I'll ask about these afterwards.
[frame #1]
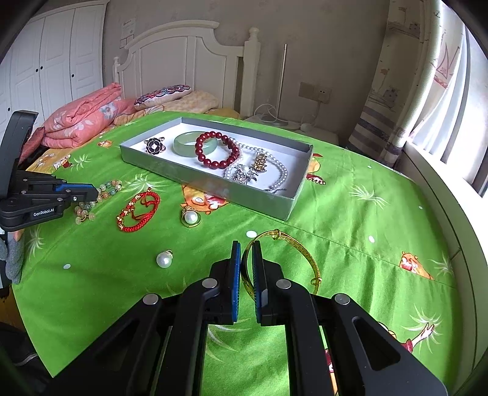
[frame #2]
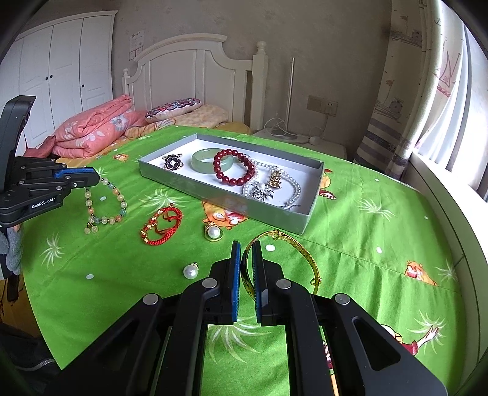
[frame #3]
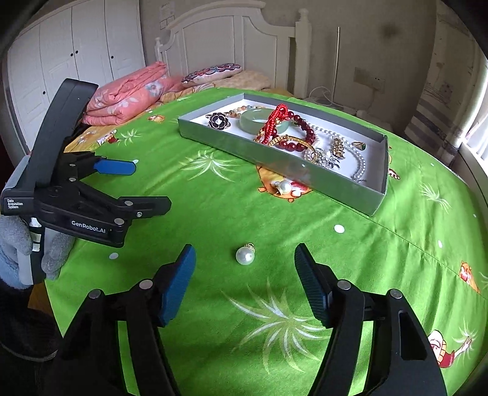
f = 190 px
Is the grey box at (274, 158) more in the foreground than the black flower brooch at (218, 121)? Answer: yes
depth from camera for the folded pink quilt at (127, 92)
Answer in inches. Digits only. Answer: 31.7
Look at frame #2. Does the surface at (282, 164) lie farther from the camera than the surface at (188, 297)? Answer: yes
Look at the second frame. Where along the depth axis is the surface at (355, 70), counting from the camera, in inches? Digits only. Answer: 27.6
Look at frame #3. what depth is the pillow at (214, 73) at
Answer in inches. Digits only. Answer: 33.4
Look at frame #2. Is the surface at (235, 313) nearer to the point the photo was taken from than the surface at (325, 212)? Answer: yes
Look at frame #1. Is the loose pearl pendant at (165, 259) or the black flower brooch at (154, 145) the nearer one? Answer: loose pearl pendant
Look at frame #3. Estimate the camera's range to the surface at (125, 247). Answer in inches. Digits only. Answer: 5.7
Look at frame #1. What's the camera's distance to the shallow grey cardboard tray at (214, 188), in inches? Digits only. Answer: 8.6
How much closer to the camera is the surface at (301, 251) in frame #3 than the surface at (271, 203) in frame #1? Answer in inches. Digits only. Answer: 3.6
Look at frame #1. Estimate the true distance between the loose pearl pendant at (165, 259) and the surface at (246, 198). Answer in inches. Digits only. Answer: 4.2
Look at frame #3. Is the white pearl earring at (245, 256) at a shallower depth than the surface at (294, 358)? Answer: no
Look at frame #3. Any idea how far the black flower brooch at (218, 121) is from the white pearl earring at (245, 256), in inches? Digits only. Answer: 8.5
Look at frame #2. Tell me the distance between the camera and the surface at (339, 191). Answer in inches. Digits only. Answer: 11.7
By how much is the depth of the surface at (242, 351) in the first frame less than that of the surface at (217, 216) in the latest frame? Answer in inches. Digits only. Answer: 2.7
